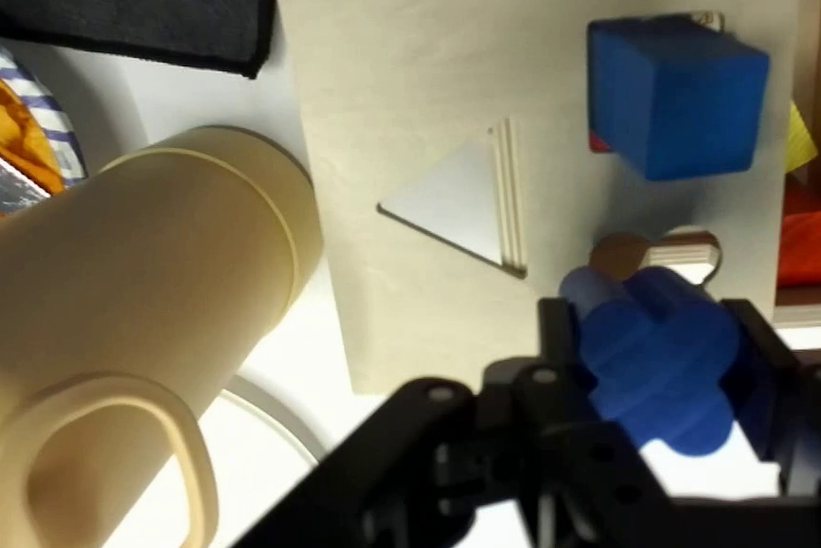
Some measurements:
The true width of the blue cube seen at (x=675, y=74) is 1.7 inches.
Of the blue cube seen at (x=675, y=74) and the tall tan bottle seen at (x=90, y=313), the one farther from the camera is the tall tan bottle.
